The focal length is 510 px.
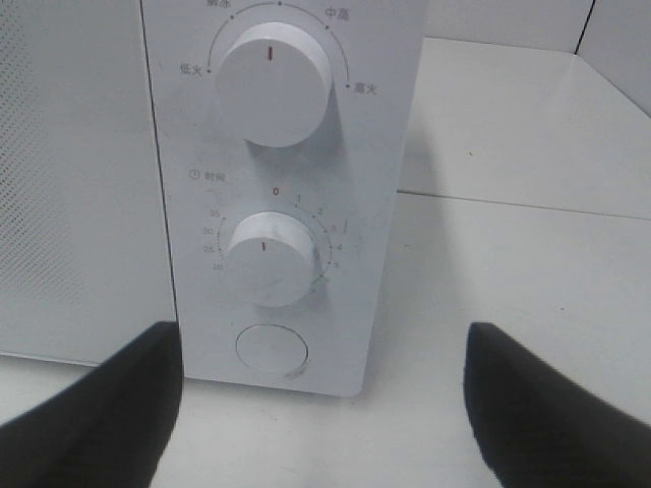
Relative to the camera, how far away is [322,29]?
0.550 ft

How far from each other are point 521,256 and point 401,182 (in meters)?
0.14

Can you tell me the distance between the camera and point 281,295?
0.684ft

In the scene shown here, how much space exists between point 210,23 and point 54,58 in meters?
0.06

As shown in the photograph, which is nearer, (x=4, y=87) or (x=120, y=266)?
(x=4, y=87)

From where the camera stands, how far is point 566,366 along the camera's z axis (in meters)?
0.32

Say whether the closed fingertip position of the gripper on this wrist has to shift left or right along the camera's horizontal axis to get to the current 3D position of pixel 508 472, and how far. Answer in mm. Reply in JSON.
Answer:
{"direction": "right", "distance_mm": 35}

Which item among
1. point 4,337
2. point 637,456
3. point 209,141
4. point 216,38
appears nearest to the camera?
point 637,456

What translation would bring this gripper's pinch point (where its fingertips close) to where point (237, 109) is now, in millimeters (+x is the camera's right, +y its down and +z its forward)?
(-29, -69, 47)

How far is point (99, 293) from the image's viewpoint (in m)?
0.24

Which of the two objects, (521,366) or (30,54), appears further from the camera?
(30,54)

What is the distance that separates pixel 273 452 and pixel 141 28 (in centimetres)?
20.2

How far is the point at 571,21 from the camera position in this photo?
941 millimetres

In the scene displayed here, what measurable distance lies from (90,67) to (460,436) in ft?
0.81

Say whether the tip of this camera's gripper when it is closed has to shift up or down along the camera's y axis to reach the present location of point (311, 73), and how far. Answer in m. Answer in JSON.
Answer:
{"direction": "up", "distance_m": 0.079}

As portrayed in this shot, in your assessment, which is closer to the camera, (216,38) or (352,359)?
(216,38)

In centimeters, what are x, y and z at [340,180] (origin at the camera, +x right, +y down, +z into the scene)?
(0.5, -1.7, 19.7)

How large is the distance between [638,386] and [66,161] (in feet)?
1.11

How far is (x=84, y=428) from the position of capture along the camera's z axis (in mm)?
73

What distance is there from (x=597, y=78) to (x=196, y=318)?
2.891 ft

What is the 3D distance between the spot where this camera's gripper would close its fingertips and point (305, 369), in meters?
0.14

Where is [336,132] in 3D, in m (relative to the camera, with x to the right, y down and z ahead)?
(0.004, -0.034, 0.186)

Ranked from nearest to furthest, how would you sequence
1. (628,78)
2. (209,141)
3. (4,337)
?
(209,141) < (4,337) < (628,78)

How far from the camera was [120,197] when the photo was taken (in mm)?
211

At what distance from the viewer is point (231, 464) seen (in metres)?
0.25

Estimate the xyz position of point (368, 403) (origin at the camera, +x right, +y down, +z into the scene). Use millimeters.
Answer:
(24, 100, 286)

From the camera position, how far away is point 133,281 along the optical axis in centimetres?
23.5
